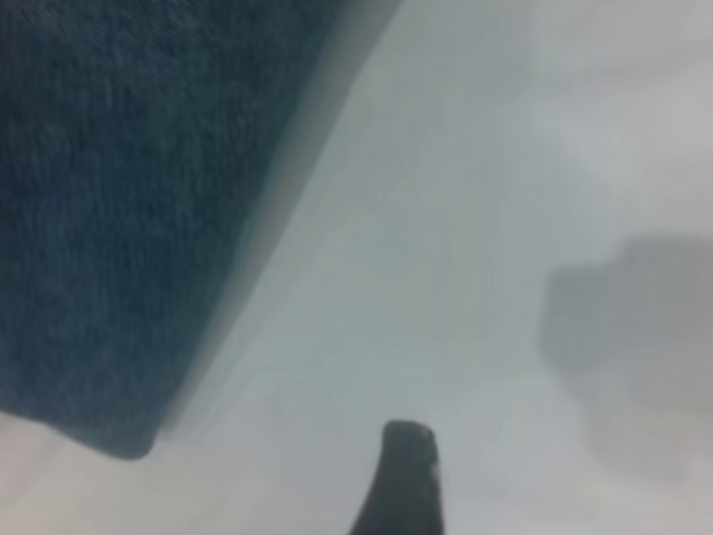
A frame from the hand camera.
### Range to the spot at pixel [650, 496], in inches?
7.6 inches

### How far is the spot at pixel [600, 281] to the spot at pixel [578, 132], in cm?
3.4 centimeters

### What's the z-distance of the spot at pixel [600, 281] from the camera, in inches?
7.3 inches

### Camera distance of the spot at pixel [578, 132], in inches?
7.0 inches

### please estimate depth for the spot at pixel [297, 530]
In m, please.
0.231 meters

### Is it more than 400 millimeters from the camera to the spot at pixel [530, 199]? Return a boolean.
false

